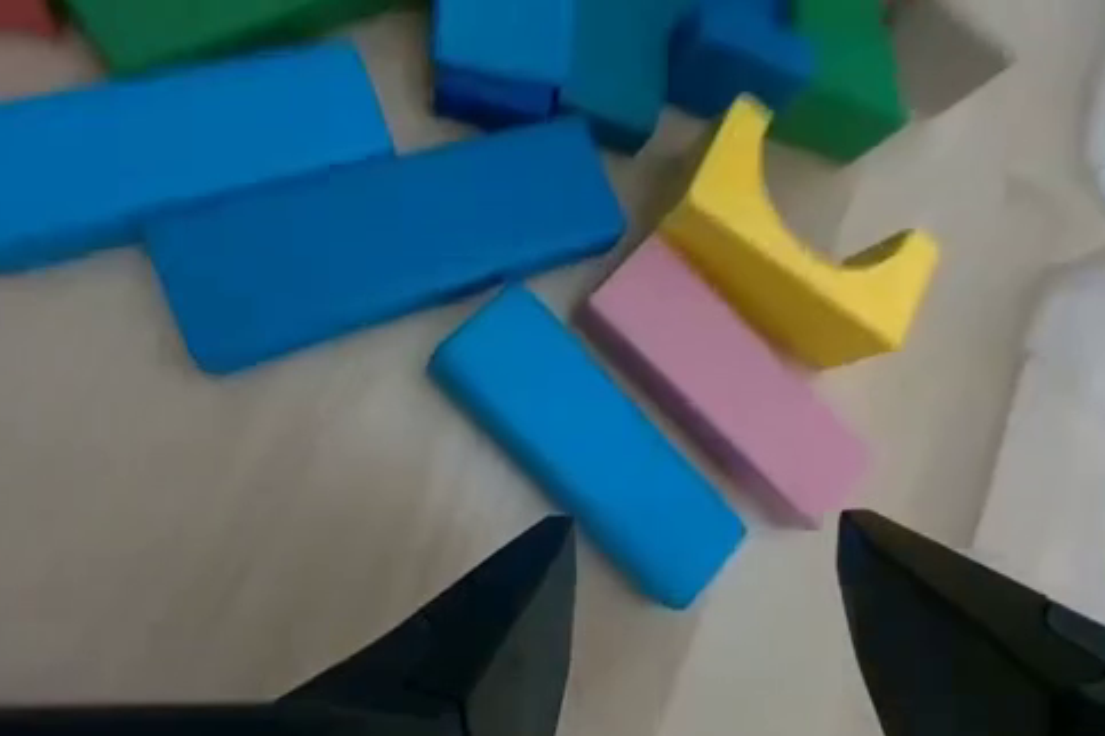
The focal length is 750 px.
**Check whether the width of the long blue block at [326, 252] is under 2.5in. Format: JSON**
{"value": true}

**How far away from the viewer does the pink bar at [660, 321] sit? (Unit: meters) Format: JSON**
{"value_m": 0.164}

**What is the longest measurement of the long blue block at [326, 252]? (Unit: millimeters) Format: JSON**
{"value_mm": 89}

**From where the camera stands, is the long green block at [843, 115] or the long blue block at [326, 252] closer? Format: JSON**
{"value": "long blue block"}

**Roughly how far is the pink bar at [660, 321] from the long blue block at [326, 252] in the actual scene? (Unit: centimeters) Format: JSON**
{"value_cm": 6.9}

